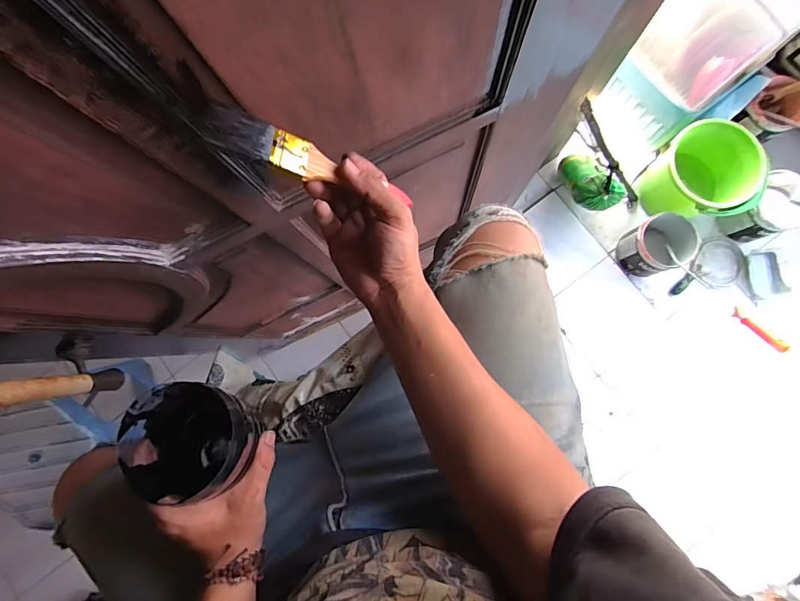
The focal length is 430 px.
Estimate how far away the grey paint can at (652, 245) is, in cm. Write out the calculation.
Endpoints: (615, 261), (696, 229)
Actual size ≈ 28.7 cm
Size in pixels = √((696 − 615)² + (261 − 229)²) = 87 px
Distance from the camera = focal length × actual size / size in pixels = 430 × 28.7 / 87 = 141.9 cm
